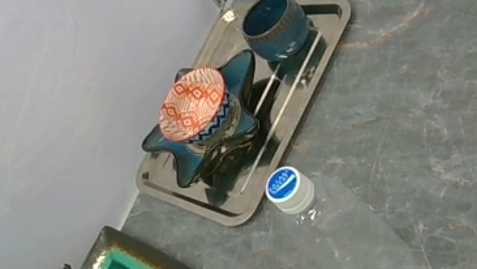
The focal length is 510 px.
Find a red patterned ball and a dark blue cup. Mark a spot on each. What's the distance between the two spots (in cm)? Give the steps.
Red patterned ball: pixel (194, 105), depth: about 72.6 cm
Dark blue cup: pixel (273, 22), depth: about 71.1 cm
Gap in the image plane: about 15.7 cm
Depth gap = 72.6 - 71.1 = 1.5 cm
Straight-line distance = sqrt(gap in the image plane^2 + depth gap^2) = sqrt(15.7^2 + 1.5^2) = 15.8 cm
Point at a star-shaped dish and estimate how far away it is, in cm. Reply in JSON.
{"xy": [239, 128], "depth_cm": 68.9}
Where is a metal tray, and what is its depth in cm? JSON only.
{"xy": [321, 33], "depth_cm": 70.0}
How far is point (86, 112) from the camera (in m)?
0.811
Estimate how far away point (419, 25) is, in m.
0.605
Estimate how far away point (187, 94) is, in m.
0.746
